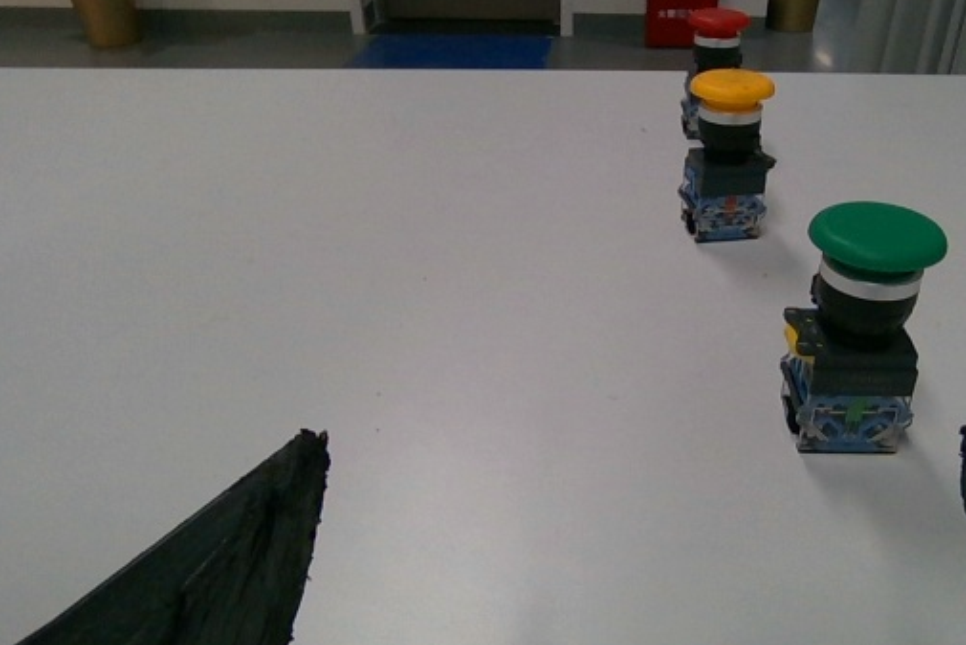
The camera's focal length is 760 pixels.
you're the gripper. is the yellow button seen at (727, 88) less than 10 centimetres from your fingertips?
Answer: No.
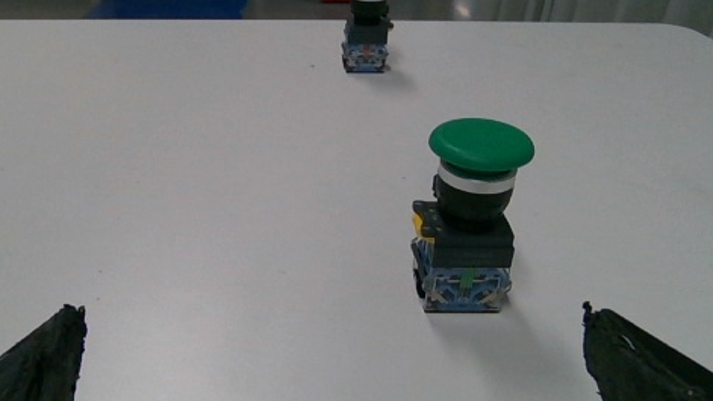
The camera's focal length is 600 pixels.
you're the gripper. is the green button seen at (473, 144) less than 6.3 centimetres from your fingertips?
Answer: No.
